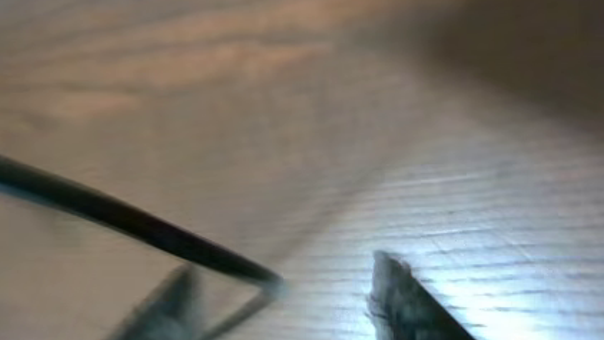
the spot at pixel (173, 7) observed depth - 8.5 inches
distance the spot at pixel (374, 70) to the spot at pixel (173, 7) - 4.2 inches
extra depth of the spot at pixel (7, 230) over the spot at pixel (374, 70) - 5.0 inches
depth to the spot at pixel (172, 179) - 9.0 inches
